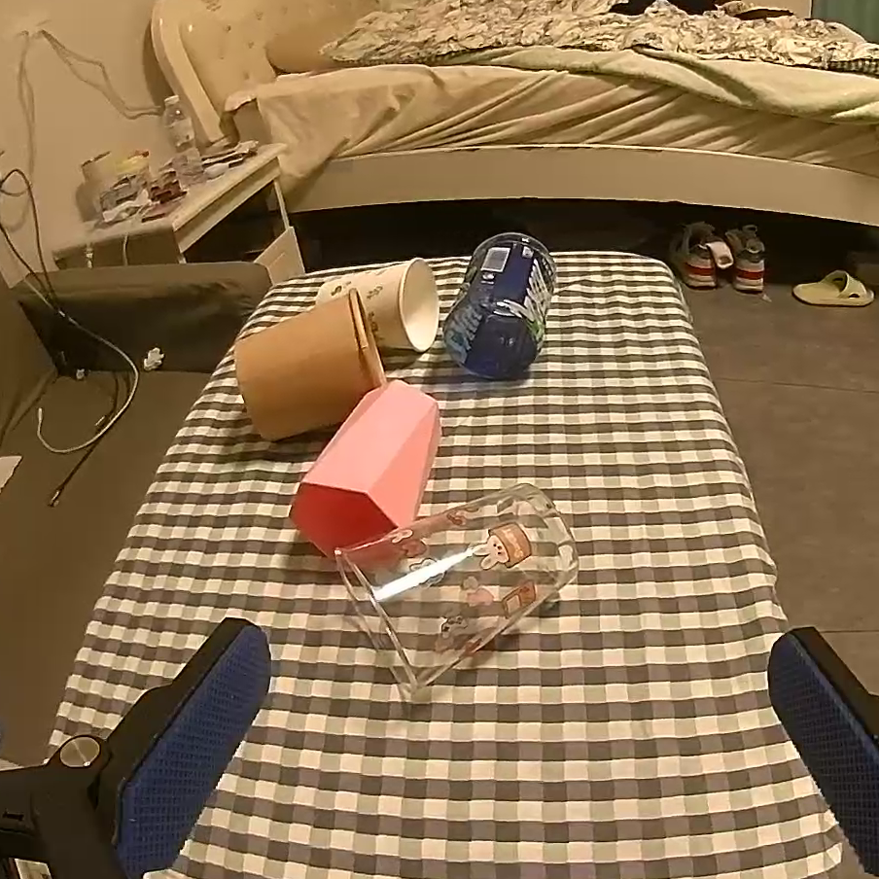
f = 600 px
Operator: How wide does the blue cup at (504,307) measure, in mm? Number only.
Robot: 65
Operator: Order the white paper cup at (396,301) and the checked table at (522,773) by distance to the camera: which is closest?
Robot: checked table
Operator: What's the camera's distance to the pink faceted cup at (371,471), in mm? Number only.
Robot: 287
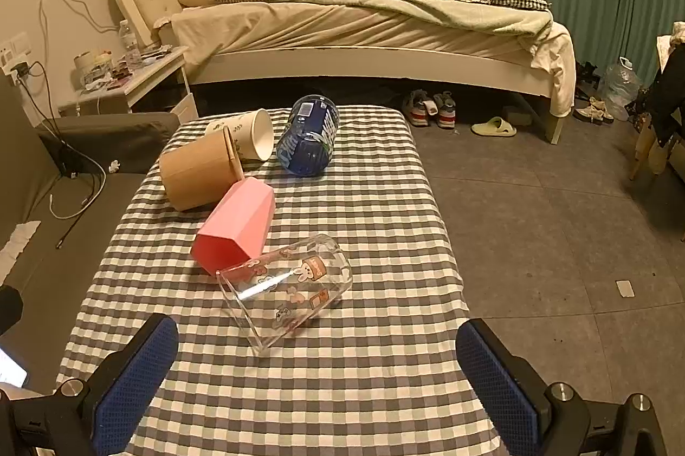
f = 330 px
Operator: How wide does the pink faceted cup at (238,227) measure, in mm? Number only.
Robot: 57
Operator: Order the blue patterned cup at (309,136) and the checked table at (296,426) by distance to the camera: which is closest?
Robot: checked table
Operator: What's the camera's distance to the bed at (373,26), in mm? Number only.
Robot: 1172
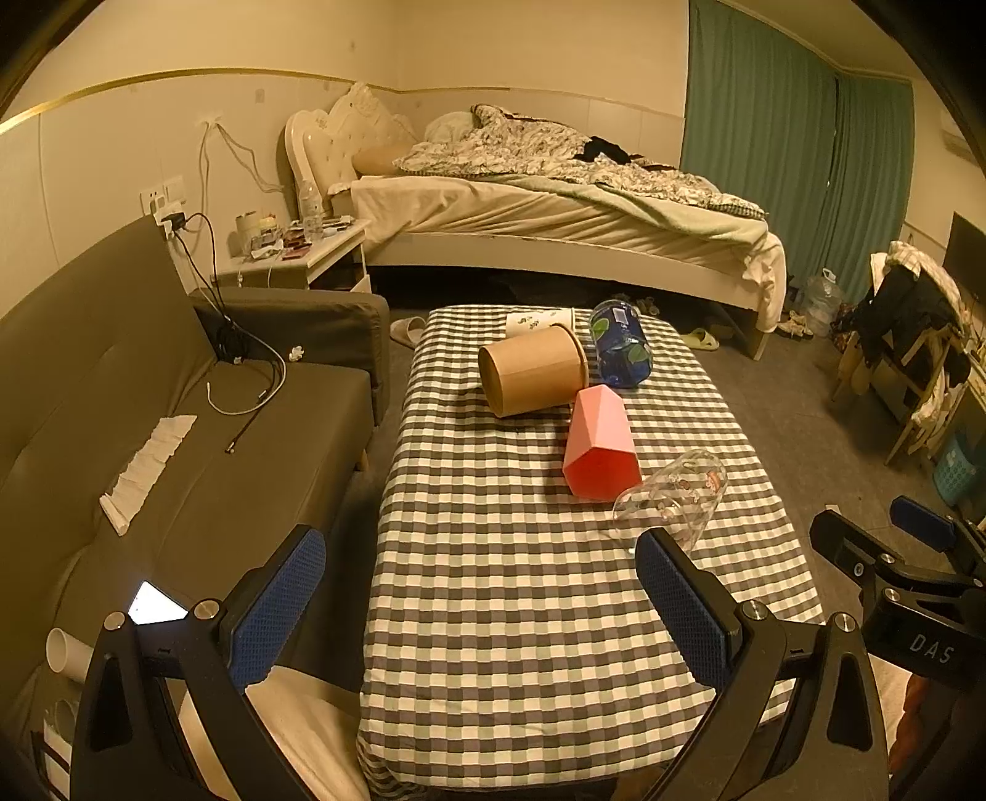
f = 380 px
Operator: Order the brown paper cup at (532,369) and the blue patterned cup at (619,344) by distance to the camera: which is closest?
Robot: brown paper cup
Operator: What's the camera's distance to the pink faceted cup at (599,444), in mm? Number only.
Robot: 280
